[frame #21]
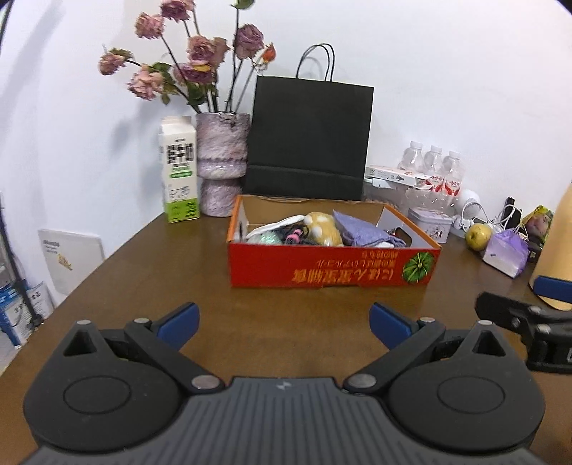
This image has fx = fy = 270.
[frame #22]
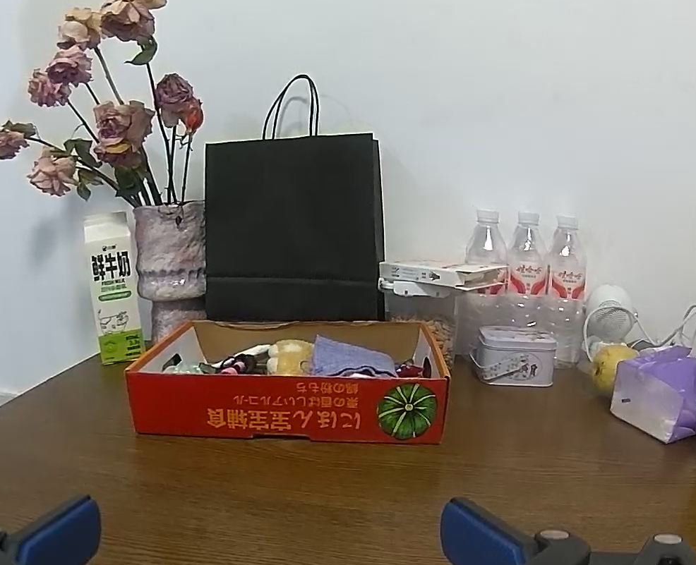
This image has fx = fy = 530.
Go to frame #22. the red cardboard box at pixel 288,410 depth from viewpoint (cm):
49.6
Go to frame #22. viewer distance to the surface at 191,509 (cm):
37.8
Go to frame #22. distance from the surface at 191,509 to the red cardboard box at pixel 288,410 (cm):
14.6
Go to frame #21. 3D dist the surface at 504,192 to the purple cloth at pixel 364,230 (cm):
62.9
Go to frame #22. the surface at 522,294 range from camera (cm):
73.7
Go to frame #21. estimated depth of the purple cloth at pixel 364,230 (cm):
43.2
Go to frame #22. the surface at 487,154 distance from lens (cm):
76.7
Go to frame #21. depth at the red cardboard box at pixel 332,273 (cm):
36.8
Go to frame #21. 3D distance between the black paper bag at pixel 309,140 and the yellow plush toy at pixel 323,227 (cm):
20.2
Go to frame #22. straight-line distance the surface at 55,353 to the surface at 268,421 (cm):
70.8
